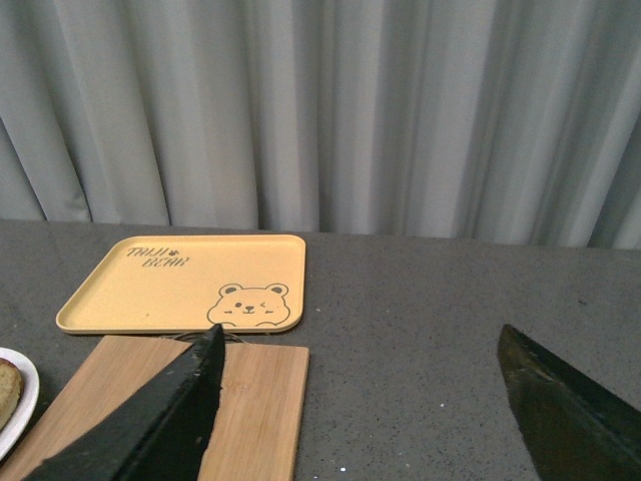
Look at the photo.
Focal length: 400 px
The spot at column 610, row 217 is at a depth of 673 mm.
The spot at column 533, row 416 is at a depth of 85 mm.
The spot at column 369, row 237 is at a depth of 697 mm.
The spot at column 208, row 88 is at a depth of 593 mm.
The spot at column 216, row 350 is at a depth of 91 mm.
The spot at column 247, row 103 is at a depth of 632 mm.
